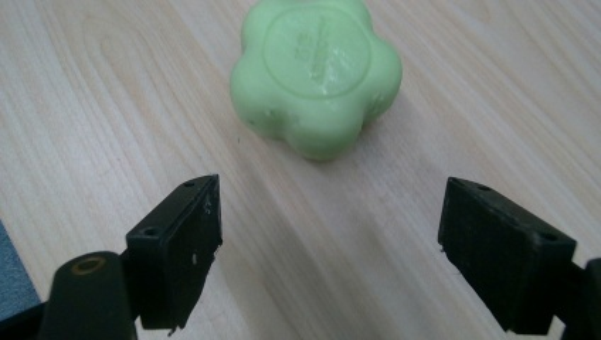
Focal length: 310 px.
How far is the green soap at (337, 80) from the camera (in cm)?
11.0
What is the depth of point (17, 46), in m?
0.140
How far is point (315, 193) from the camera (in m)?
0.133
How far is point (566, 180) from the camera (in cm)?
14.1
